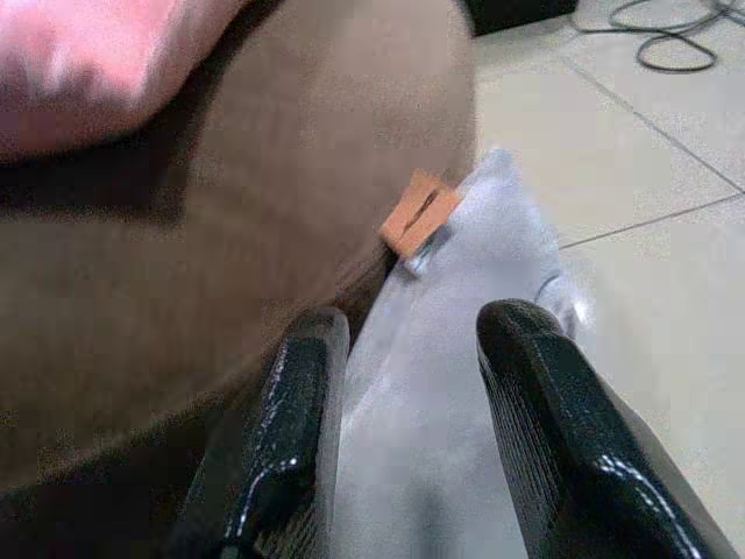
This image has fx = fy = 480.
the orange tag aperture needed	4.8 cm
